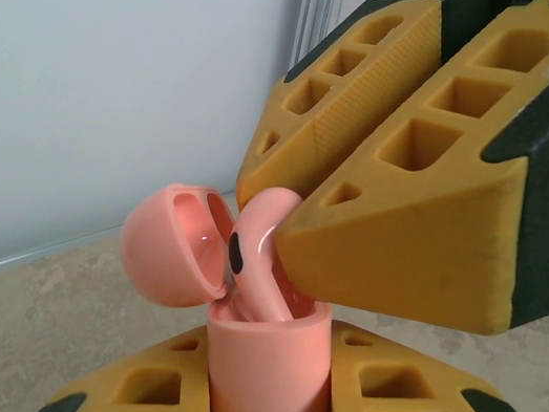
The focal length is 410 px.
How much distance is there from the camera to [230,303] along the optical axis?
0.069 m

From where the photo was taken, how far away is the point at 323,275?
71 millimetres

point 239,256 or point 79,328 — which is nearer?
point 239,256

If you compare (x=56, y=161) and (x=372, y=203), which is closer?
(x=372, y=203)

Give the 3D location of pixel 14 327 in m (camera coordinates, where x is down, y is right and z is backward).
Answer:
(0.130, -0.278, -0.430)

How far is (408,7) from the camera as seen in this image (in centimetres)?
9.2

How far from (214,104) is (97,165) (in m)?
0.267

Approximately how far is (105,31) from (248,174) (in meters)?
0.608

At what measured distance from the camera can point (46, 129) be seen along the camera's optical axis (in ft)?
1.896

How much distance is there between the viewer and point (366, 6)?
0.105 m

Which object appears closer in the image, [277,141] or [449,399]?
[449,399]

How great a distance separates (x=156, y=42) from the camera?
65.6 centimetres

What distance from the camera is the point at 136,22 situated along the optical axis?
614 millimetres

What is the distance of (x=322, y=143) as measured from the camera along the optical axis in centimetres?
8.7

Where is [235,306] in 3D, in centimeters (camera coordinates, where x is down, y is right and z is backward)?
(1.7, -0.7, -6.9)

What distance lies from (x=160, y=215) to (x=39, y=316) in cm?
47.5

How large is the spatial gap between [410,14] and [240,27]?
2.502ft
